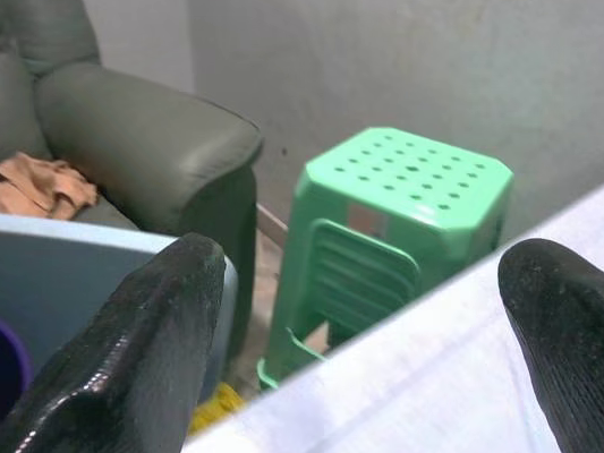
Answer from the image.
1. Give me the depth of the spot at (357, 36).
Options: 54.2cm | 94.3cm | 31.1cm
94.3cm
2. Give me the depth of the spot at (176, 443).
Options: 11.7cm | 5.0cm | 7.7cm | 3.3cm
7.7cm
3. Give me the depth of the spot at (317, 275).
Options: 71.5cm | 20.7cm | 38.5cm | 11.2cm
71.5cm
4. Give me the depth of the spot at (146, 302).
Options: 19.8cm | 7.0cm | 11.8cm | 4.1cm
7.0cm
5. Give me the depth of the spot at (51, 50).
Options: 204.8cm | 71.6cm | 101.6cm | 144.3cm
101.6cm
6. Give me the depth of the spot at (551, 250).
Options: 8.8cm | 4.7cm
8.8cm
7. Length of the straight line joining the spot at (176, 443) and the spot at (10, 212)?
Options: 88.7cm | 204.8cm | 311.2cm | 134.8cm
88.7cm
